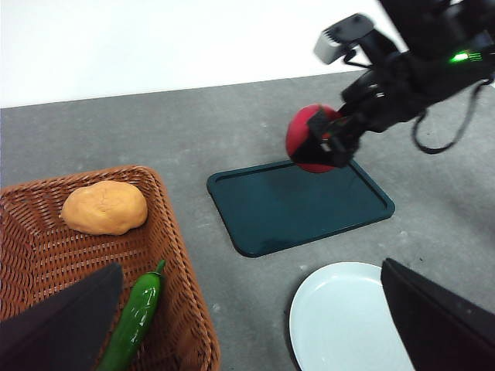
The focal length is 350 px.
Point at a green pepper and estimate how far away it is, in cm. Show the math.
Pixel: (136, 318)
Edges: (122, 311), (150, 323)
Span in pixels = √((150 - 122)² + (323 - 311)²) = 30 px
Physical span ≈ 3.0 cm
Distance from the camera = focal length · physical span / span in pixels = 350 · 3.0 / 30 = 35.0 cm
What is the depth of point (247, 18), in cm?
72.1
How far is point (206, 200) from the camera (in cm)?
52.3
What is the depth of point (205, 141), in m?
0.631
